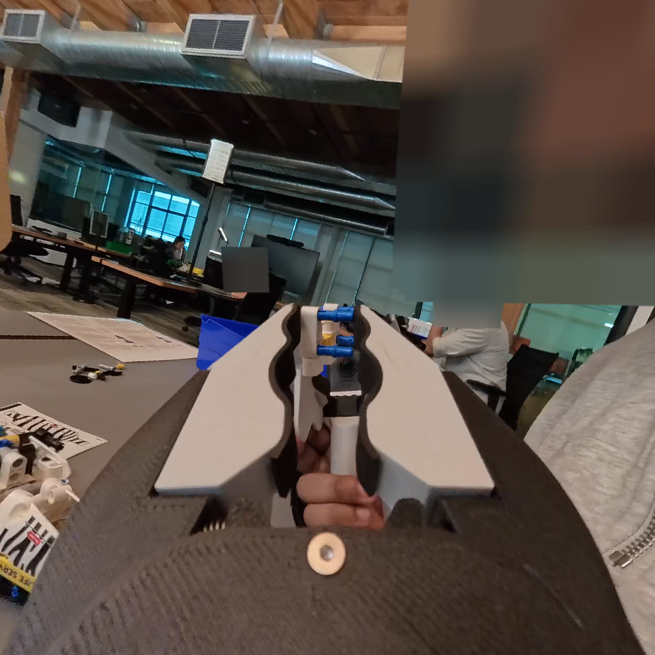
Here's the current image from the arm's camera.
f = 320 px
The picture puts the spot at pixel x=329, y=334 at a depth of 0.14m.
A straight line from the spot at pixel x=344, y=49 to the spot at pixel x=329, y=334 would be 3.18m long.
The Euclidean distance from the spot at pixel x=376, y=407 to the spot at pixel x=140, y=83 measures 6.37m.
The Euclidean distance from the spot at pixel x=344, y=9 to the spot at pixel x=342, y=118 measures 1.12m.
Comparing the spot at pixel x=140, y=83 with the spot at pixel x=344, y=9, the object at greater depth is the spot at pixel x=140, y=83.
